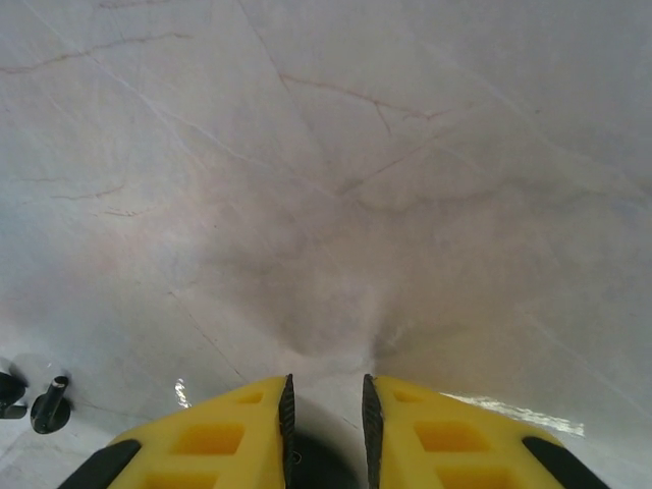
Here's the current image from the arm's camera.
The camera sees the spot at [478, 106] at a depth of 0.060 meters.
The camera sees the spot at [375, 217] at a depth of 0.076 meters.
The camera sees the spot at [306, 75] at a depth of 0.068 meters.
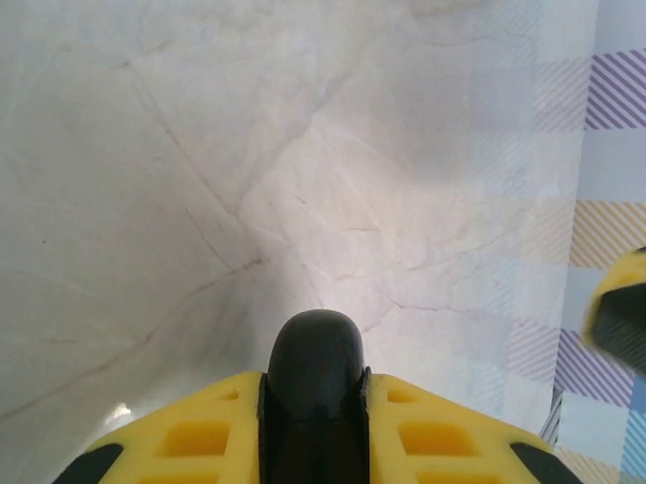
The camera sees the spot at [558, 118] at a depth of 0.372 meters.
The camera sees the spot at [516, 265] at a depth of 0.323 meters.
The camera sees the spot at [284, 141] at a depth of 0.119 meters.
